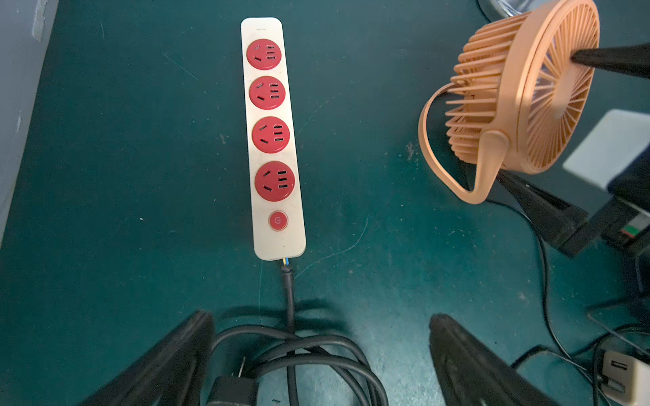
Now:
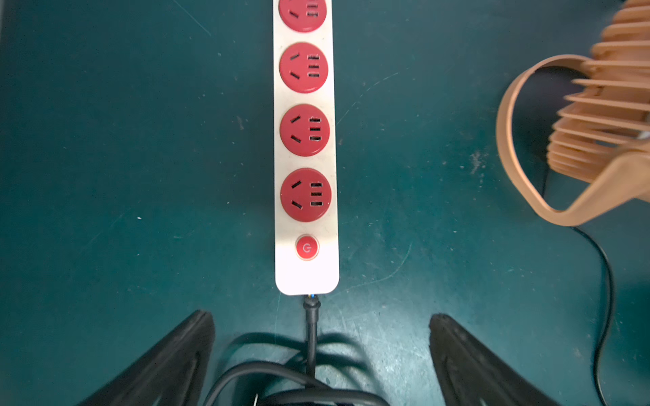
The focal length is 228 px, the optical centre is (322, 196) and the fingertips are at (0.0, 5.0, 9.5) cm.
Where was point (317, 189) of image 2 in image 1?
[283, 176]
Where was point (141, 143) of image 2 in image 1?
[143, 161]
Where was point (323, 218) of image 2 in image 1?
[289, 197]
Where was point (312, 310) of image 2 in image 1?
[288, 275]
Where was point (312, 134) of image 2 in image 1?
[276, 136]
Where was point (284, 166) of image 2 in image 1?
[256, 162]
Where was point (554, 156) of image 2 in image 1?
[456, 147]
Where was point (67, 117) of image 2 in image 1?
[84, 147]
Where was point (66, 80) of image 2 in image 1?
[84, 120]
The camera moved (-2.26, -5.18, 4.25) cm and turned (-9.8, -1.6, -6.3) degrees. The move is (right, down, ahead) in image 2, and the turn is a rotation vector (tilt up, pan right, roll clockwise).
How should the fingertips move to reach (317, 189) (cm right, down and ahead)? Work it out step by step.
Match in image 1: (283, 176)
Lens distortion: small
Corrected for the turn = (283, 176) rotated by (9.8, 1.6, 6.3) degrees = (293, 132)
Parallax in y = 132 - 189 = -57 px
Pixels from centre = 132 - 196 = -64 px
Depth = (focal length * move down - pixels from centre * move ahead) / parallax = (228 * (-5.18) - (-64) * 4.25) / (-57) = (-1181.04 - (-272)) / (-57) = -909.04 / (-57) = 15.9 cm
Right of the camera = (x - centre x) * depth / focal length = (317 - 322) * 15.9 / 228 = -0.3 cm
Down from the camera = (y - centre y) * depth / focal length = (189 - 196) * 15.9 / 228 = -0.5 cm
Offset = (right, down, depth) - fingertips = (-0.3, -0.5, 15.9) - (0.0, 5.0, 9.5) = (-0.3, -5.5, 6.4) cm
Between the fingers? no
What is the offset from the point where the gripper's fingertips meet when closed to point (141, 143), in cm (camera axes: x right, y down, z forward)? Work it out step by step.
Match in image 1: (143, 161)
Lens distortion: small
Corrected for the turn = (143, 161) rotated by (9.8, 1.6, 6.3) degrees = (152, 101)
Parallax in y = 101 - 143 = -42 px
Pixels from centre = 101 - 196 = -95 px
Depth = (focal length * move down - pixels from centre * move ahead) / parallax = (228 * (-5.18) - (-95) * 4.25) / (-42) = (-1181.04 - (-403.75)) / (-42) = -777.29 / (-42) = 18.5 cm
Right of the camera ≈ -14.7 cm
Down from the camera ≈ -4.1 cm
Offset = (right, down, depth) - fingertips = (-14.7, -4.1, 18.5) - (0.0, 5.0, 9.5) = (-14.7, -9.1, 9.0) cm
Between the fingers? no
